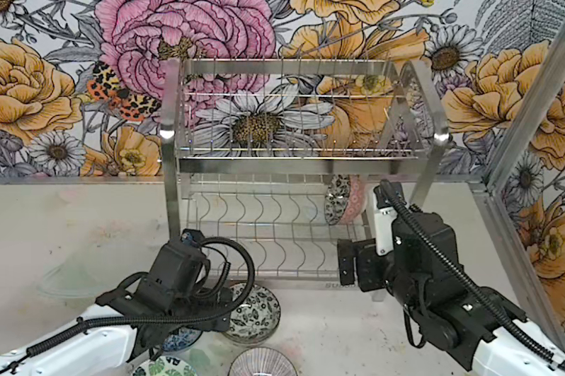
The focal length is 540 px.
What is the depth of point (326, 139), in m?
1.186
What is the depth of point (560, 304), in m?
1.056
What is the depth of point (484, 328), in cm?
54.7
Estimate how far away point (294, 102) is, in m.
1.106
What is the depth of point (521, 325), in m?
0.545
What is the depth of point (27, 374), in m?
0.488
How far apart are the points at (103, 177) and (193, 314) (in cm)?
58.8
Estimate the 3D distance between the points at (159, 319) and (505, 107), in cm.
91.2
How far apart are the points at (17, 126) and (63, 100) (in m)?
0.132
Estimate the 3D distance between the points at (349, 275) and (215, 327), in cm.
21.3
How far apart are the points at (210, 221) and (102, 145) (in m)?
0.307
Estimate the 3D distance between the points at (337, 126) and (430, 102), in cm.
37.2
